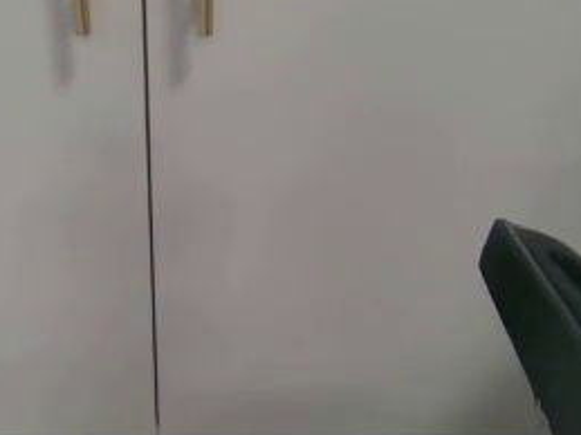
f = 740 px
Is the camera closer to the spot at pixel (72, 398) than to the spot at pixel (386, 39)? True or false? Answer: False.
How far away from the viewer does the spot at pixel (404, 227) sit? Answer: 63.0 cm.
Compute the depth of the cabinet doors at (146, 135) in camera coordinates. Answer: 55.1 cm.
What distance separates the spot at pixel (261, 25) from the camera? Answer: 51.7 cm.
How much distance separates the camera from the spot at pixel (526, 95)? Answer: 57.7 cm.
